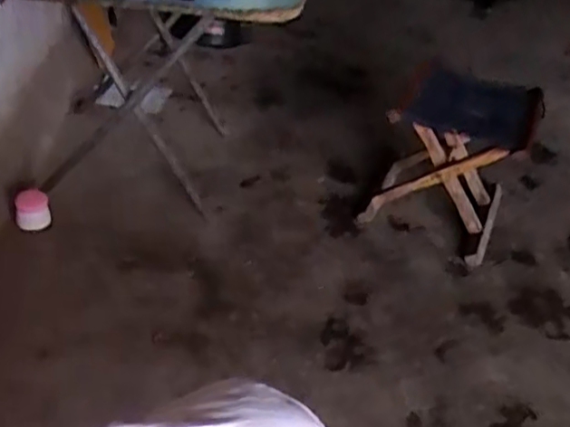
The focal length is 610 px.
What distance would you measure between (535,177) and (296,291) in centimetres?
74.0

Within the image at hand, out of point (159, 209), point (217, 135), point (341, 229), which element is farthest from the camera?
point (217, 135)

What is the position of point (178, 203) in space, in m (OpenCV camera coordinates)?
(-0.208, -0.021, 1.181)

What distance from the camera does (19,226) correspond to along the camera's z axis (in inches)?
43.58

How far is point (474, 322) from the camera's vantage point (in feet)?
3.647

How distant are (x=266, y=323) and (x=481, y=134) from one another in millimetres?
628

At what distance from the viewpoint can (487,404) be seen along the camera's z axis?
97.0 centimetres

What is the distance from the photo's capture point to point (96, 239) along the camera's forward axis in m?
1.124

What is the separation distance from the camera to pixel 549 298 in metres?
1.191

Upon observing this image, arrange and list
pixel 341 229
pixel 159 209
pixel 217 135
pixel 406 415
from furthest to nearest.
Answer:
pixel 217 135
pixel 341 229
pixel 159 209
pixel 406 415

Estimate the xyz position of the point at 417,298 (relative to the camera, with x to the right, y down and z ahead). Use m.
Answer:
(0.244, 0.158, 1.133)

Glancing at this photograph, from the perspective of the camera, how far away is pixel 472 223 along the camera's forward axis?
4.277 ft

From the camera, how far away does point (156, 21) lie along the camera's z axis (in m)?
1.283

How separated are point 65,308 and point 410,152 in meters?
0.832

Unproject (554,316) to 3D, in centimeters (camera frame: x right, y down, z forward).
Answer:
(50.0, 19.1, 115.7)

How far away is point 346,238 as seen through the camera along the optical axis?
4.200 feet

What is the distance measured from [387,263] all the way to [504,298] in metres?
0.223

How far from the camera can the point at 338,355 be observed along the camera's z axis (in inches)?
40.65

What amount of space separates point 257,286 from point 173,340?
186 mm

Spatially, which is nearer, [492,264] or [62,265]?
[62,265]

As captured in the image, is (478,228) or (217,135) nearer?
(478,228)

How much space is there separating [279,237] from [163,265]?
0.271 m
